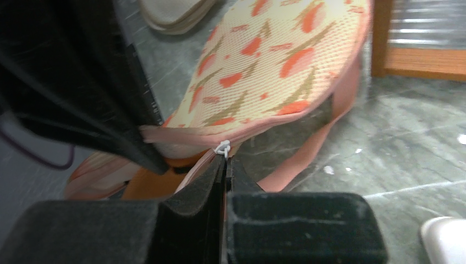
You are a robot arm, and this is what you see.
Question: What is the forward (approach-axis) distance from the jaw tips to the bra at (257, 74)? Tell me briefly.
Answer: Around 3.0 inches to go.

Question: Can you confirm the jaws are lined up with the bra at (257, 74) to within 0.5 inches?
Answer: no

